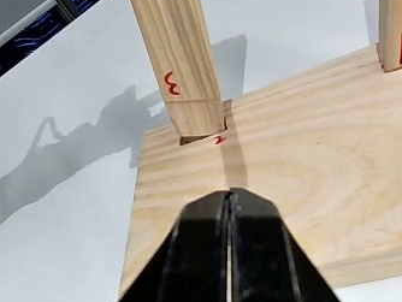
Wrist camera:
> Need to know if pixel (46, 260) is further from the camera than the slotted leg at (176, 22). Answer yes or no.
yes
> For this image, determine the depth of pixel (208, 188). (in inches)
Around 7.9 inches.
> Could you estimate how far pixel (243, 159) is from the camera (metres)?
That's 0.204 metres.
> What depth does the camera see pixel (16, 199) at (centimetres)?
Approximately 35.4 centimetres.
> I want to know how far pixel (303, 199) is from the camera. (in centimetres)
That's 16.7 centimetres.
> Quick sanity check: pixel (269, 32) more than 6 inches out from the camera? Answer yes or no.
yes
